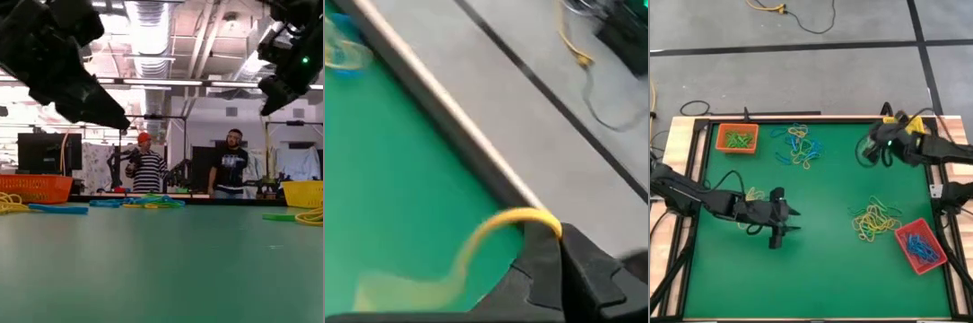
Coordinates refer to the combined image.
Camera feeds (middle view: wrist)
So how far away from us is the surface at (331,70) in this picture? In meters, please. A rough figure will do. Format: JSON -> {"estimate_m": 0.3}
What's the distance to the surface at (631,113) from the camera position? In meters, please. A rough figure will do. Format: JSON -> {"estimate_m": 2.1}
Which of the surface at (589,121) and the surface at (641,219) is the camera farther from? Format: JSON -> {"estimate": "surface at (589,121)"}
